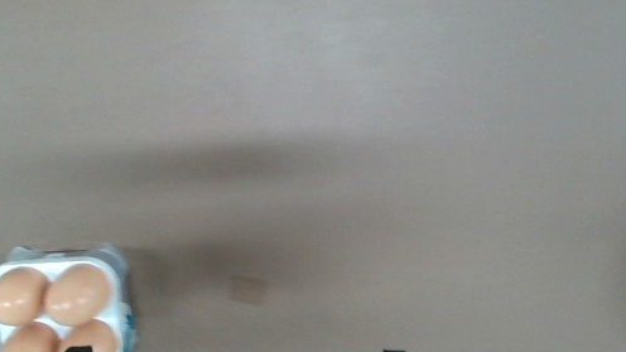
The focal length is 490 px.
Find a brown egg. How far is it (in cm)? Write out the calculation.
Pixel: (78, 294)
Edges: (53, 319), (101, 271)
Size in pixels = √((101 - 53)² + (319 - 271)²) = 68 px
Actual size ≈ 4.8 cm
Distance = focal length × actual size / size in pixels = 490 × 4.8 / 68 = 34.6 cm
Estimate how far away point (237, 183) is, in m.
0.39
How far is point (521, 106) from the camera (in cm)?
38.3
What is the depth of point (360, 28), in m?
0.37
